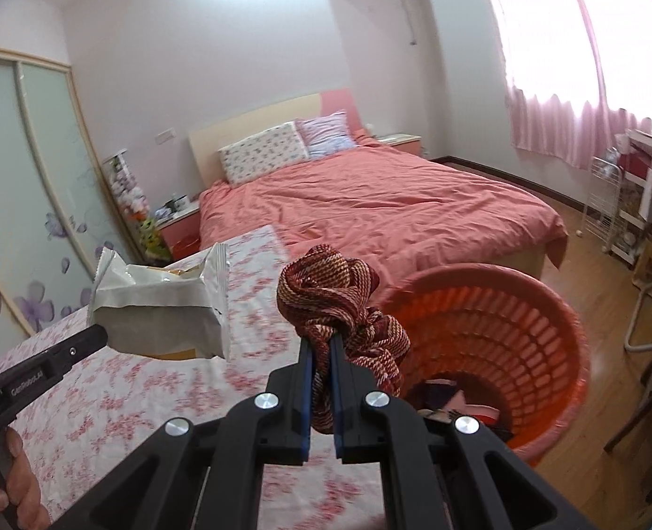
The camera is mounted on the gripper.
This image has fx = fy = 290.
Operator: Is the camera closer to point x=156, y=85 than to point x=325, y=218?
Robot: nope
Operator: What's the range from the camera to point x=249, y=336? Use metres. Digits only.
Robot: 0.35
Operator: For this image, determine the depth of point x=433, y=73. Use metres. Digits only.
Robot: 2.53
